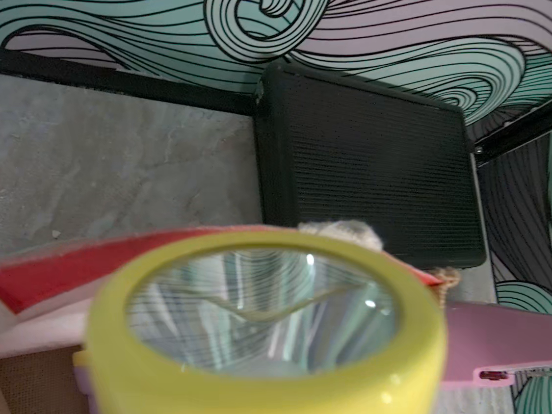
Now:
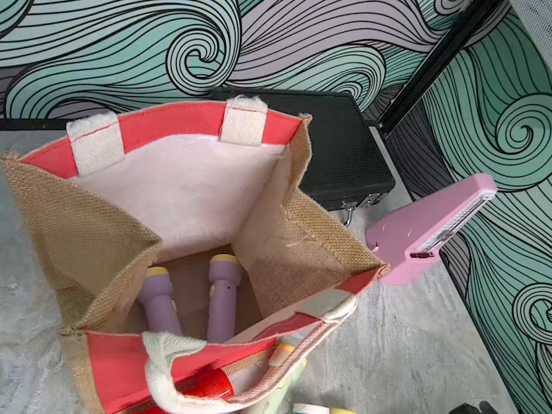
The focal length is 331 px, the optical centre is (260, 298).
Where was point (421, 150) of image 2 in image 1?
[522, 203]
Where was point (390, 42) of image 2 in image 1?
[546, 48]
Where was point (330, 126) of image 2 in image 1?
[422, 155]
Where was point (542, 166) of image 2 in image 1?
out of view
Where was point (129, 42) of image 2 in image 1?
out of view
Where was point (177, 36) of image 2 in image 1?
out of view
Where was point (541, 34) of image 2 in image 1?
out of view
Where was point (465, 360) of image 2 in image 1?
out of view
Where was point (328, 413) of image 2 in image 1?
out of view
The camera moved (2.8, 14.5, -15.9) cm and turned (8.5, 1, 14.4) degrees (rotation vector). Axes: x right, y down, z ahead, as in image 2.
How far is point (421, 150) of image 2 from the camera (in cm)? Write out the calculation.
In image 1: (522, 203)
Lens distortion: small, but non-square pixels can throw off triangulation
Estimated depth: about 75.4 cm
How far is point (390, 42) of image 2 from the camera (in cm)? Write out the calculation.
In image 1: (546, 48)
Lens distortion: small, but non-square pixels can throw off triangulation
Estimated depth: about 61.7 cm
